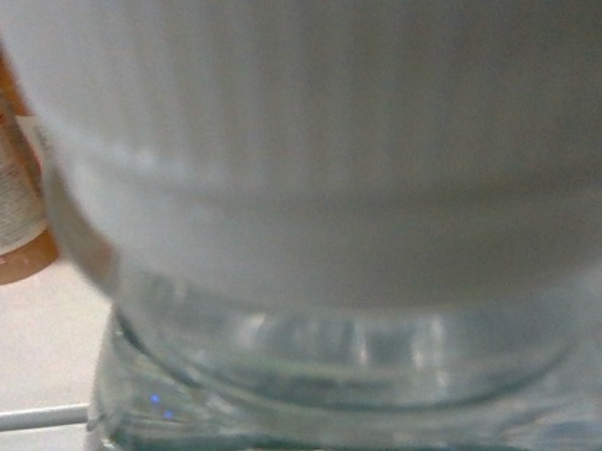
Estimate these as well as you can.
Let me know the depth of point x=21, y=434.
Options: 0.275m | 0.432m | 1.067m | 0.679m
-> 0.275m
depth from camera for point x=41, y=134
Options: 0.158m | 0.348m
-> 0.348m
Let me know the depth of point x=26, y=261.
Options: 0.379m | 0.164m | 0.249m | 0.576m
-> 0.379m
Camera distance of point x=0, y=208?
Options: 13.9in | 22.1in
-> 13.9in
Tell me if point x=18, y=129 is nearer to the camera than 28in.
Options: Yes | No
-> Yes
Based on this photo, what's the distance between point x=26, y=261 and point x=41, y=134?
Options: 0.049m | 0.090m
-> 0.090m
